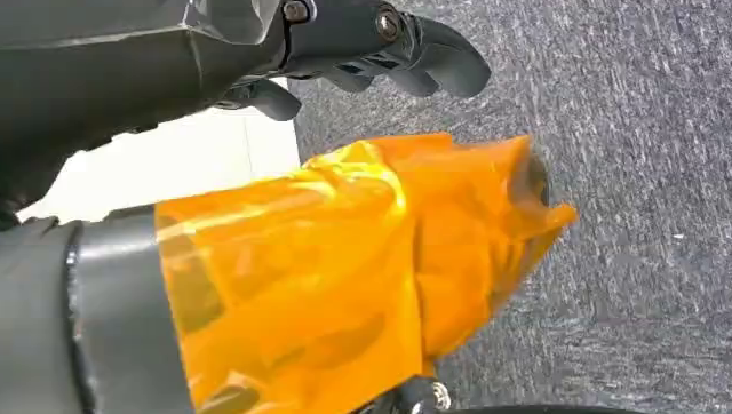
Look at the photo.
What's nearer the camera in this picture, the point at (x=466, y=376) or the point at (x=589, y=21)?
The point at (x=589, y=21)
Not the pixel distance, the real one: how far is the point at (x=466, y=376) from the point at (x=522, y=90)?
Approximately 16.1 in
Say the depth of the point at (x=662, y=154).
Approximately 19.3 in
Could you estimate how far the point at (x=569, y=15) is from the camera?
Approximately 21.9 in
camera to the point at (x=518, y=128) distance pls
Approximately 24.4 in
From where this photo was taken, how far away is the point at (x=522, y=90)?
Approximately 24.1 in
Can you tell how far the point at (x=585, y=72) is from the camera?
Approximately 21.5 in
